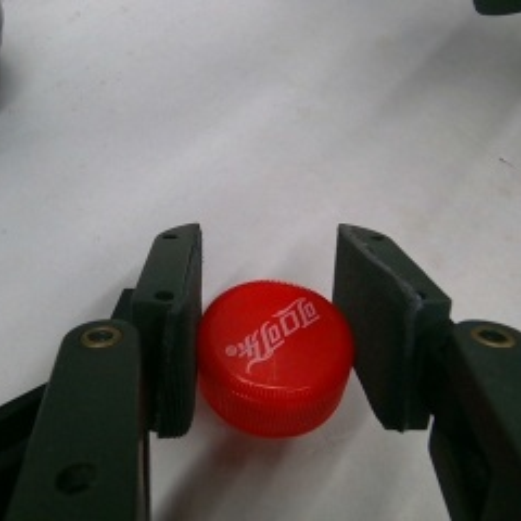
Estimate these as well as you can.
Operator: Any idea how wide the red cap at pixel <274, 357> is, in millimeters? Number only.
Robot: 27
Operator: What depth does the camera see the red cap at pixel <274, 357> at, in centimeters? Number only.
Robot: 8.0
